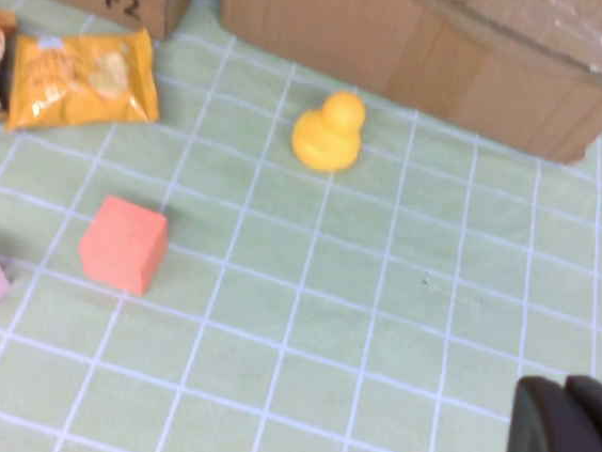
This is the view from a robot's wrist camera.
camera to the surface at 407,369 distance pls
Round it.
Approximately 38cm.
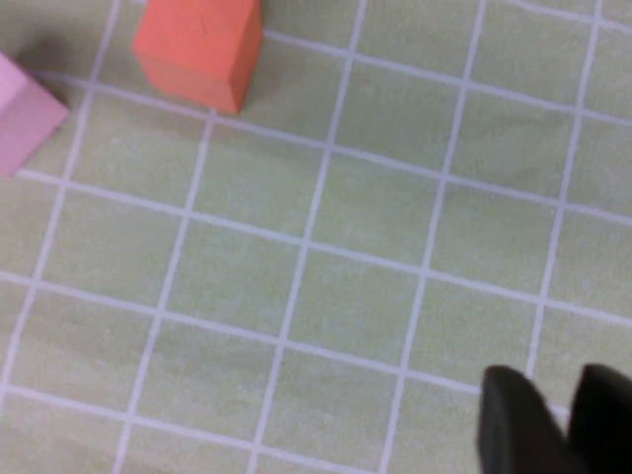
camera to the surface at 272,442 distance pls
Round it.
Approximately 22cm.
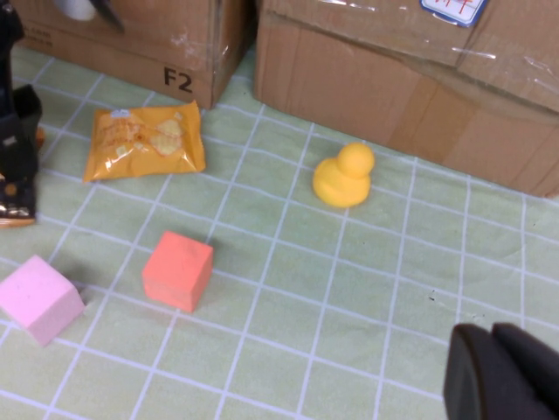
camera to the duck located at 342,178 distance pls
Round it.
Approximately 41cm.
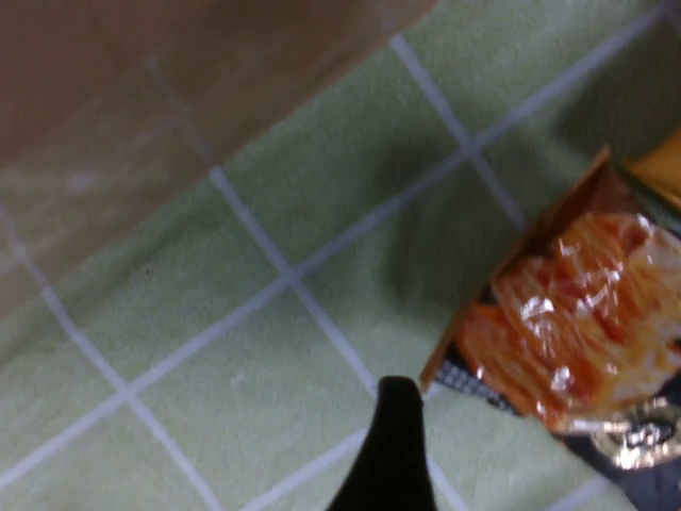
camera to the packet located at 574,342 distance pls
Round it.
Approximately 13cm.
